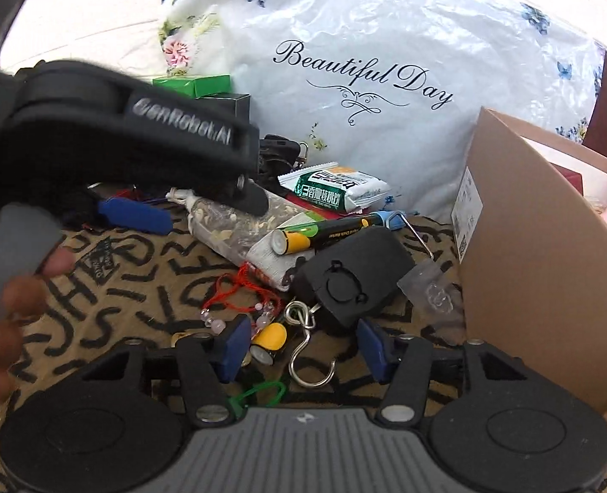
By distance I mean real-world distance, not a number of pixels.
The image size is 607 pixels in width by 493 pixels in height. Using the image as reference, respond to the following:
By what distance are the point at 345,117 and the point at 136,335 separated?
0.253 metres

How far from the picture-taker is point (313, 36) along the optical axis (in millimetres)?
247

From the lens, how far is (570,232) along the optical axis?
0.277 ft

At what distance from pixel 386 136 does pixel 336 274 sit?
0.566ft

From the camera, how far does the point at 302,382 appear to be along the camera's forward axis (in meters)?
0.145

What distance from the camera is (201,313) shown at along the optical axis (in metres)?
0.175

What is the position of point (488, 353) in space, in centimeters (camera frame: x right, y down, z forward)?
(5.5, 3.2, 7.8)

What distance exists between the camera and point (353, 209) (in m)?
0.240

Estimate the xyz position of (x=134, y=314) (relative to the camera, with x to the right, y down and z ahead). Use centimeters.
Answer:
(-10.4, 4.1, 17.1)

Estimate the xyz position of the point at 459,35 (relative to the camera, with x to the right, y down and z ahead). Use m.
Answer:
(0.138, -0.188, 0.207)

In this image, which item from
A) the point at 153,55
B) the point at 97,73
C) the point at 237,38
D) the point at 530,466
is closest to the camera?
the point at 530,466

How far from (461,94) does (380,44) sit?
0.087 meters

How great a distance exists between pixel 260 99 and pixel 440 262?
235 millimetres

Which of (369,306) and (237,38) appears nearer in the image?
(369,306)

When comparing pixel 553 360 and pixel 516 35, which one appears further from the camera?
pixel 516 35

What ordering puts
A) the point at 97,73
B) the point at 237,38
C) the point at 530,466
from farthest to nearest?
the point at 237,38 > the point at 97,73 > the point at 530,466

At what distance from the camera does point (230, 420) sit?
54mm

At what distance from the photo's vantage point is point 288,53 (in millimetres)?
262

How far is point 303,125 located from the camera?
29.8 centimetres

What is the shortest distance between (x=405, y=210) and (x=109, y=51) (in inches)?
17.47

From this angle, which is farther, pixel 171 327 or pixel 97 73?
pixel 171 327

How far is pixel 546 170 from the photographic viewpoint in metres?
0.107

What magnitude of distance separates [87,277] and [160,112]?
17.0 cm
